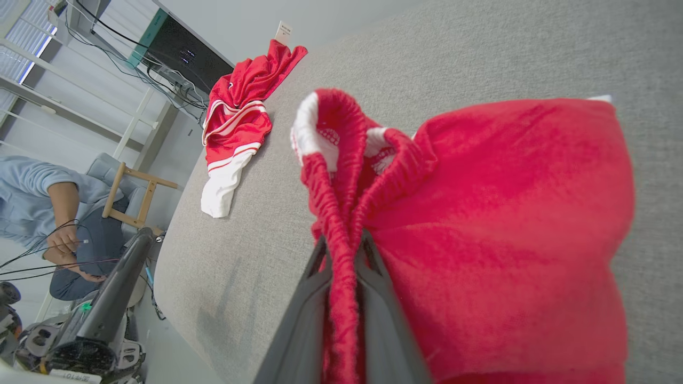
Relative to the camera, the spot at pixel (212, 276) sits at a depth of 341 millimetres.
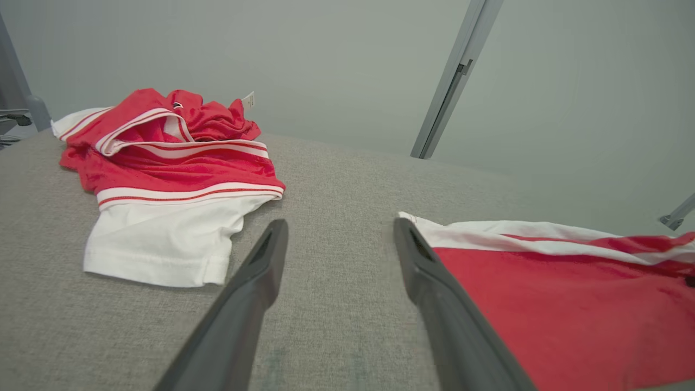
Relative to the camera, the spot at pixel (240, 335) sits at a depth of 64 millimetres.
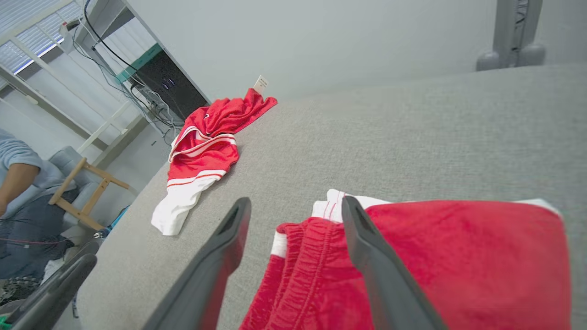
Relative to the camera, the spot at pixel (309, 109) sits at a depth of 368 millimetres.
